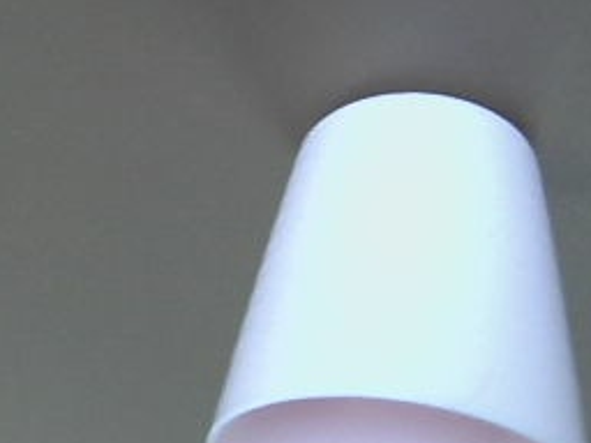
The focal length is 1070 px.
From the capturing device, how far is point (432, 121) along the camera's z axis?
23.0 centimetres

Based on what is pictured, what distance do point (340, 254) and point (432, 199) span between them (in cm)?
2.2

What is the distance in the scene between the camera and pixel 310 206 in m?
0.225

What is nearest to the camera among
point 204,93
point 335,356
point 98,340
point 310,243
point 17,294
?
point 335,356

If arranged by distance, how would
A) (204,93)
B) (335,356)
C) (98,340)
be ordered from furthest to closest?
1. (98,340)
2. (204,93)
3. (335,356)

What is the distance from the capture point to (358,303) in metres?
0.201

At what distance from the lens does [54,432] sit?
449 millimetres

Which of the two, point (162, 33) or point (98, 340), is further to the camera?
point (98, 340)

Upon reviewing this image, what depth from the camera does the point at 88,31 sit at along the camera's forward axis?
9.03 inches

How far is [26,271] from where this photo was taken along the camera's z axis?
1.077 ft

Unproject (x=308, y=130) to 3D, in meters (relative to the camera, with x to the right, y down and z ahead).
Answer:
(0.003, -0.021, 0.254)

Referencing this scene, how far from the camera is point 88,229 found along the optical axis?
0.993ft

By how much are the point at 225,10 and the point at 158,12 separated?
0.014m

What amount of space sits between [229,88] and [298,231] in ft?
0.135

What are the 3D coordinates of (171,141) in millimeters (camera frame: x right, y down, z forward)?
(-30, -19, 262)

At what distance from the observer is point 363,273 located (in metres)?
0.205

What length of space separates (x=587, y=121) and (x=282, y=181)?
0.073 meters

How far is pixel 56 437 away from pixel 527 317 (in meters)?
0.292

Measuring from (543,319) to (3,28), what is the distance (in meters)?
0.126

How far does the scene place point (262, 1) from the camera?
218 mm

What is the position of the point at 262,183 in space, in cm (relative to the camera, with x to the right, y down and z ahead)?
(-0.8, -1.0, 27.5)

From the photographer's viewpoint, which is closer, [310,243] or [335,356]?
[335,356]

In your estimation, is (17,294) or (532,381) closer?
(532,381)
